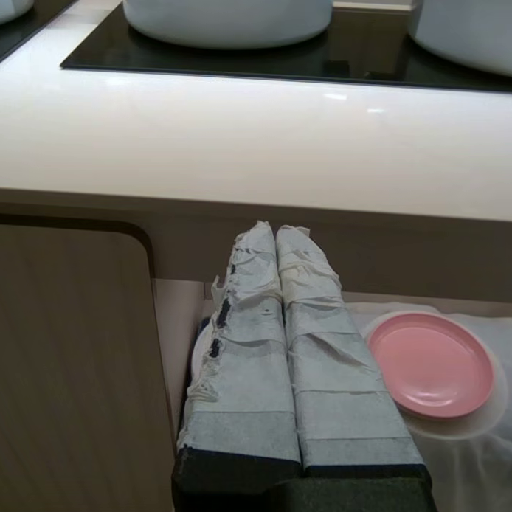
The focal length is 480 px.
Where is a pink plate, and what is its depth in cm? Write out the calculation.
Pixel: (431, 358)
Opposite edges: (411, 312), (457, 416)
Size in pixels = √((457 − 411)² + (416 − 312)²) = 114 px
Physical size ≈ 19.3 cm
Depth = focal length × physical size / size in pixels = 480 × 19.3 / 114 = 81.3 cm
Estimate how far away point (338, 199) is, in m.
0.416
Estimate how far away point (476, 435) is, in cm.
72.6
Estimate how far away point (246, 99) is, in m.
0.565
